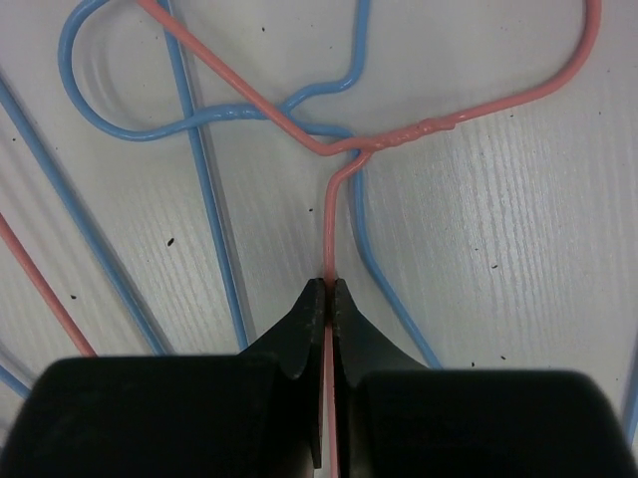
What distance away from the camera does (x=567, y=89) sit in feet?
0.438

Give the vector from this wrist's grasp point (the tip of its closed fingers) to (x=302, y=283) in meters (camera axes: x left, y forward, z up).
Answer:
(0.009, 0.002, 0.002)

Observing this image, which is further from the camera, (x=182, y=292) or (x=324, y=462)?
(x=182, y=292)

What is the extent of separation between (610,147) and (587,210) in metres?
0.023

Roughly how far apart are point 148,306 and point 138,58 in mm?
94

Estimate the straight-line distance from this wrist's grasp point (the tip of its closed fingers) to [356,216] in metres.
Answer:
0.030

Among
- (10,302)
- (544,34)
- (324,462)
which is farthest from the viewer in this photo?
(10,302)

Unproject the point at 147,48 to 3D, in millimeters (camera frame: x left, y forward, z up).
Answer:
(64, 139, 69)

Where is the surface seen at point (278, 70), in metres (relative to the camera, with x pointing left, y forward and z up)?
(0.016, 0.138, 0.060)

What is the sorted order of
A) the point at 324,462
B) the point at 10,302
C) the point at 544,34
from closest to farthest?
the point at 324,462, the point at 544,34, the point at 10,302

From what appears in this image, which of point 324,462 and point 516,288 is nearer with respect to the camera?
point 324,462

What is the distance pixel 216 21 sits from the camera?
0.136 meters

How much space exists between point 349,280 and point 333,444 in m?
0.090

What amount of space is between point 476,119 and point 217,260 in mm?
109

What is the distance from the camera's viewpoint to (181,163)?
0.146 meters

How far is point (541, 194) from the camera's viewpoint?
0.460ft

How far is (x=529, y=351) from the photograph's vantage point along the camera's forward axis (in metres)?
0.151

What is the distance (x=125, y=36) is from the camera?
0.139 m

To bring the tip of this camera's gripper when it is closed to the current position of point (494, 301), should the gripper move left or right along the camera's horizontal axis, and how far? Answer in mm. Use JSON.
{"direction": "right", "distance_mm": 64}

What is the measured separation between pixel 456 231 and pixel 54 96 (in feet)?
0.520

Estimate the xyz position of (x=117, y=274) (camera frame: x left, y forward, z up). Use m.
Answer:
(0.083, 0.155, -0.014)

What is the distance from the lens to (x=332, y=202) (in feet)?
0.472

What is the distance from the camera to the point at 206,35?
137 mm

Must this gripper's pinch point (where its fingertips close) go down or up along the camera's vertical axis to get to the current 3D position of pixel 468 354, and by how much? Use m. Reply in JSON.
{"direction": "down", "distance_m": 0.026}

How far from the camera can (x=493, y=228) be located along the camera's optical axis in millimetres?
143

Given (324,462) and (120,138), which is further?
(120,138)

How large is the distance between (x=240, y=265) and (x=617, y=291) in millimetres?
143
